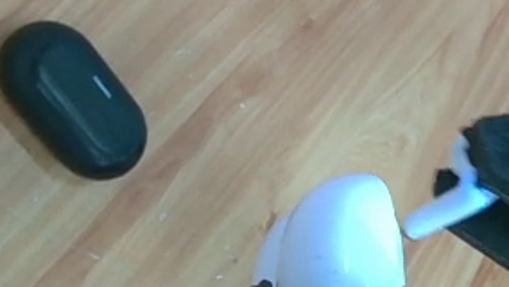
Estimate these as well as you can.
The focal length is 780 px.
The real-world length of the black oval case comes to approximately 6cm.
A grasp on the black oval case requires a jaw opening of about 4cm.
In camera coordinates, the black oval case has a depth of 29cm.
